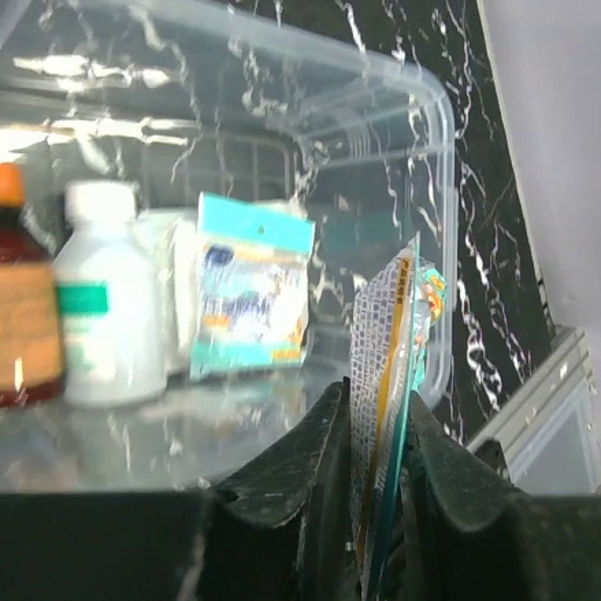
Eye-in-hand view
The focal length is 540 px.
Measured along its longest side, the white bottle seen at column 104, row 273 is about 10 centimetres.
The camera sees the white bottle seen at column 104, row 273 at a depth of 23 centimetres.
